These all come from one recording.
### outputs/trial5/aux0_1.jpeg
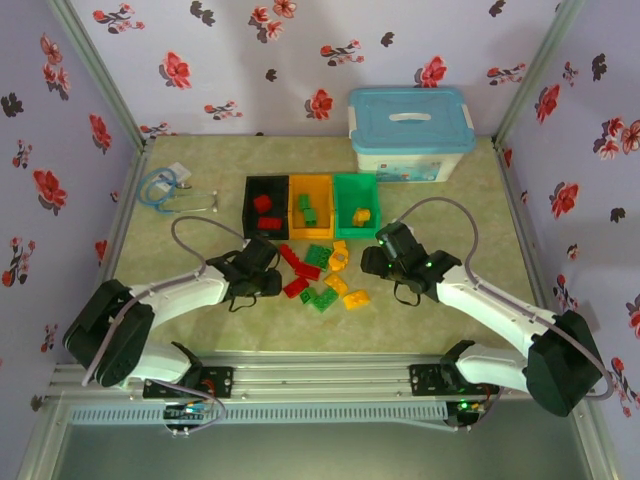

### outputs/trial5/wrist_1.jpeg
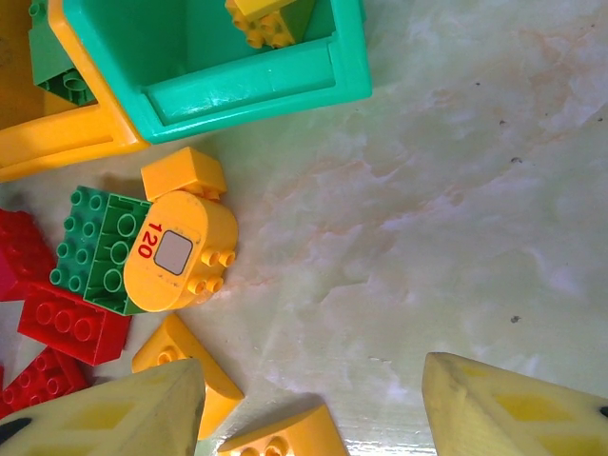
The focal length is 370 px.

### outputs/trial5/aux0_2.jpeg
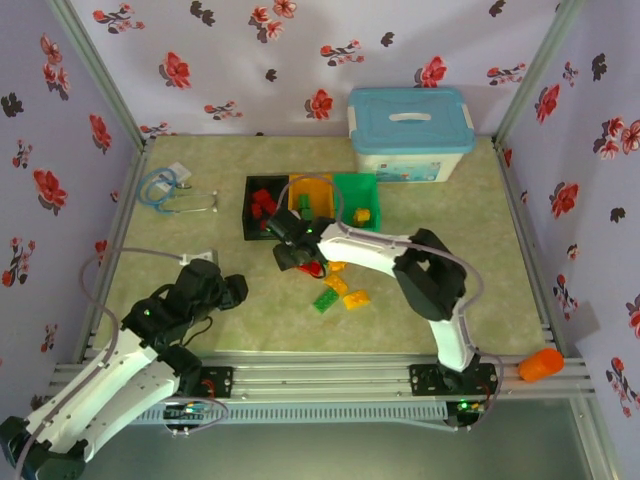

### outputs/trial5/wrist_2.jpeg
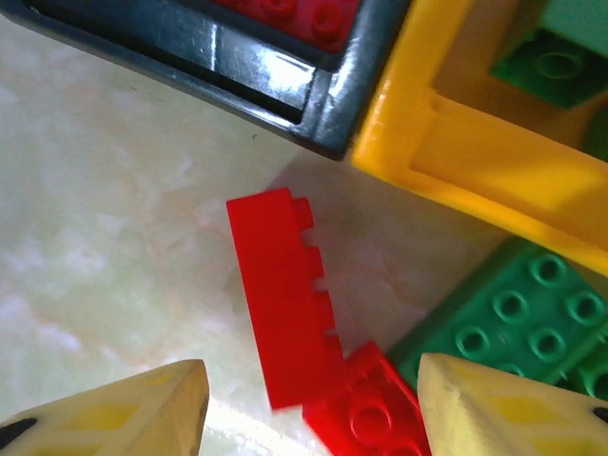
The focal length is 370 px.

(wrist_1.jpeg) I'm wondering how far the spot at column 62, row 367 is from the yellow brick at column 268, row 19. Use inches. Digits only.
8.9
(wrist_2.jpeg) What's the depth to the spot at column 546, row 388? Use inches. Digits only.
2.7
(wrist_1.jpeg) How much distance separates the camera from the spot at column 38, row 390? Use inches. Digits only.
8.6
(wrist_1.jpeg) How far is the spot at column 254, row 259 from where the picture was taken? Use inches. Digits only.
8.1
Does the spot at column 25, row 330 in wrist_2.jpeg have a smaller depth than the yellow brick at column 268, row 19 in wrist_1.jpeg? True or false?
true
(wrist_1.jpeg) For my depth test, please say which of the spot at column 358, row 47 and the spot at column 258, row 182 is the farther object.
spot at column 258, row 182
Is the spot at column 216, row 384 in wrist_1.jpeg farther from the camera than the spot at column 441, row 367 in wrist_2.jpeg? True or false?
true
